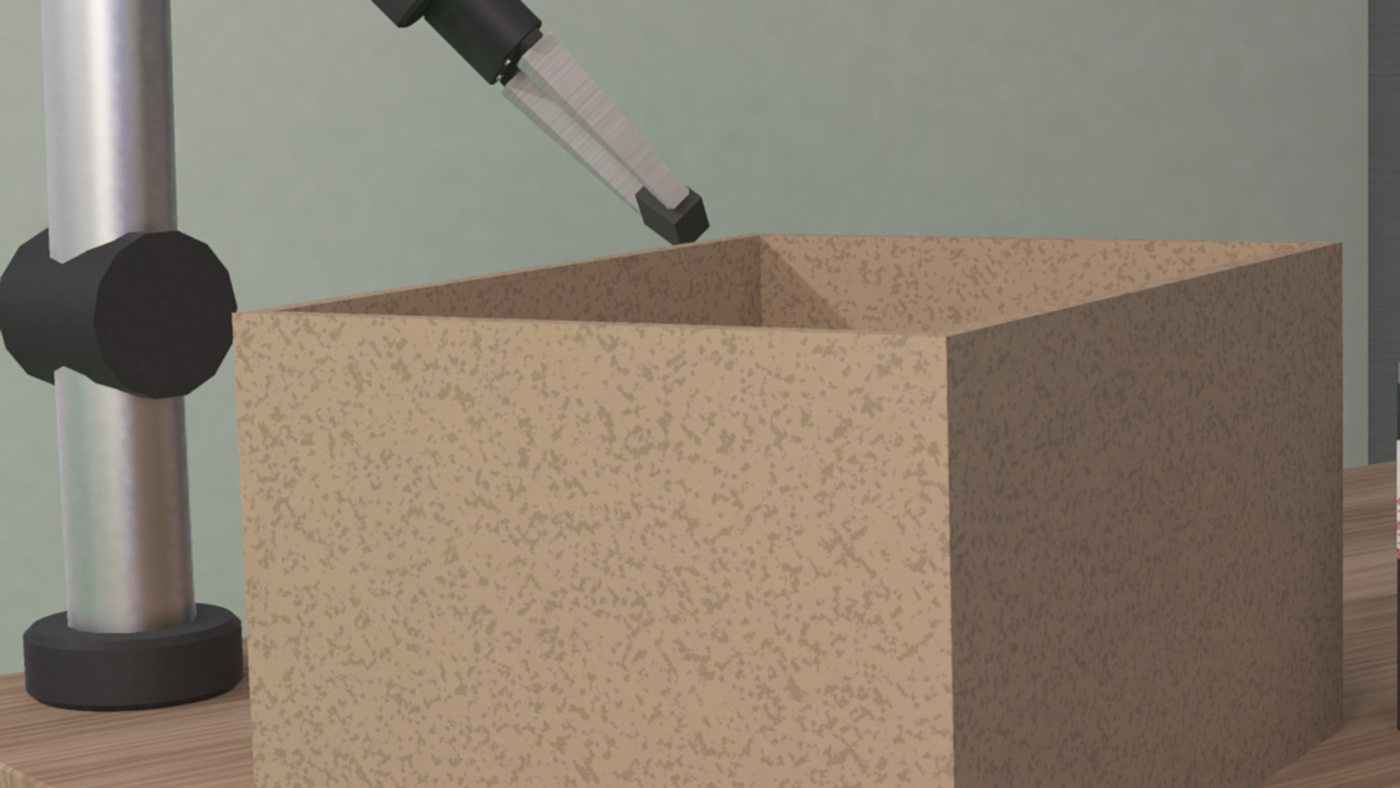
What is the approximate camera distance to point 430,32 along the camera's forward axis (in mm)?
4154

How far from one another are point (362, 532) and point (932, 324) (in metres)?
0.39

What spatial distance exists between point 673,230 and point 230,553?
2431 millimetres

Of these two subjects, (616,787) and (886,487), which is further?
(616,787)

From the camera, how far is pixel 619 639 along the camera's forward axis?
1.08 meters

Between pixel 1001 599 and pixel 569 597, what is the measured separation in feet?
0.51

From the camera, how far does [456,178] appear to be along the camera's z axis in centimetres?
419.6

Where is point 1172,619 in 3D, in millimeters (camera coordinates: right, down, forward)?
(184, 88, 1183)

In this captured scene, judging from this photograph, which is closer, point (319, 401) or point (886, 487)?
point (886, 487)

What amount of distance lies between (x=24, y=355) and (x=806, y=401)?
0.60m

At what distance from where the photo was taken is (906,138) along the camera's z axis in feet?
15.08

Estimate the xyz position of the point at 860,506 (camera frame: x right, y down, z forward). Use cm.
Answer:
(5.4, 3.8, 102.3)

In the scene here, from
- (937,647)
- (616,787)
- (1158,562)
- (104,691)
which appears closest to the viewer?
(937,647)

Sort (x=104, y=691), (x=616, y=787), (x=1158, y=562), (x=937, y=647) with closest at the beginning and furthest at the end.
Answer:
(x=937, y=647), (x=616, y=787), (x=1158, y=562), (x=104, y=691)

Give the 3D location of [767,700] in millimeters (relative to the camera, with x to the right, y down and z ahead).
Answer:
(23, 106, 1051)

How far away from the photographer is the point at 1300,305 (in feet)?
4.25

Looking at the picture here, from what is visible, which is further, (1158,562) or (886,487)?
(1158,562)

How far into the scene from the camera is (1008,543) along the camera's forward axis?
1048 millimetres

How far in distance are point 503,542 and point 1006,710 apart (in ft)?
0.63

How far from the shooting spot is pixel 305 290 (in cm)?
409.0

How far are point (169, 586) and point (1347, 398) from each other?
3.89 meters

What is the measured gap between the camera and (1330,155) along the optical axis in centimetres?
506.3

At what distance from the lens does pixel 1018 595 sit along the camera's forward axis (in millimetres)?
1057
